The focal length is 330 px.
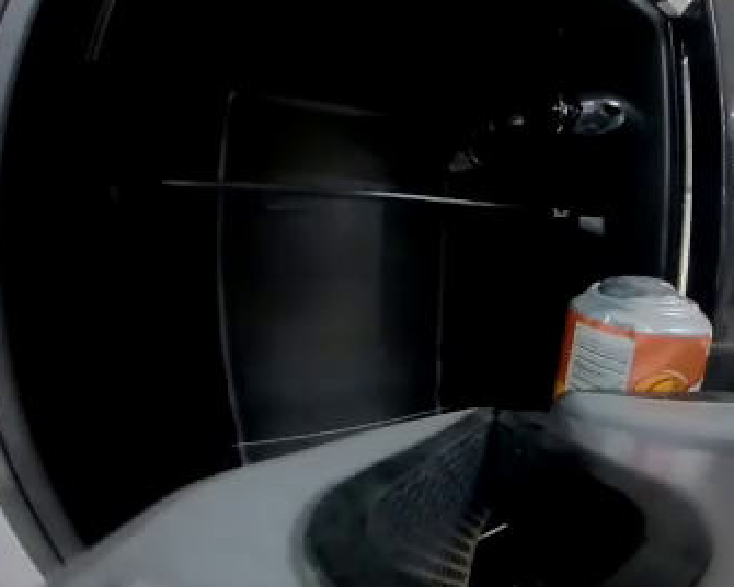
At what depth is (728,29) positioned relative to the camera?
8.4 centimetres

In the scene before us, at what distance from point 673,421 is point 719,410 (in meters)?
0.01

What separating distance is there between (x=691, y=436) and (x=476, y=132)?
11.21 inches

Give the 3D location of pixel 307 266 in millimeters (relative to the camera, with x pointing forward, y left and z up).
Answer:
(416, 71, 32)

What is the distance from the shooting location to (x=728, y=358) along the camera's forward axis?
0.318ft

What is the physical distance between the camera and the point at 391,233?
43.0cm

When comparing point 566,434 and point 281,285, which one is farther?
point 281,285

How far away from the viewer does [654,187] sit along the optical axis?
0.505 ft

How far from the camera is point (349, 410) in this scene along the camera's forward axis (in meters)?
0.47

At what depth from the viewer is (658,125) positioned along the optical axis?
142mm

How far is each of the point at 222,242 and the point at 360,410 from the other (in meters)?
0.28

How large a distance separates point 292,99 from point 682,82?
397 mm

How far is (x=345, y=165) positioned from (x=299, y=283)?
15.2cm

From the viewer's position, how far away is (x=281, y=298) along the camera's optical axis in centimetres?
41.6

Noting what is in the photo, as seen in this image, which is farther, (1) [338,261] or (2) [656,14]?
(1) [338,261]

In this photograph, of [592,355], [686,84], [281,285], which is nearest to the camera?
[592,355]

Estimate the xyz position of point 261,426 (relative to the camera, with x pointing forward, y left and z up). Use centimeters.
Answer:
(43.8, 14.0, -16.8)

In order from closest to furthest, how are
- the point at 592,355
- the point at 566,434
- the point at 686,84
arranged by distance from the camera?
the point at 566,434
the point at 592,355
the point at 686,84

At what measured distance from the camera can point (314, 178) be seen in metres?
0.40

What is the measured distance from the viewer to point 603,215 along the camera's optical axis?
0.20 metres

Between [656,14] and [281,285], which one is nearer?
[656,14]

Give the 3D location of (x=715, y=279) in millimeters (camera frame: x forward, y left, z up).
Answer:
(126, -205, 2)

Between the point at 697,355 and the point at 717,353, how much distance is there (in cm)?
6.2
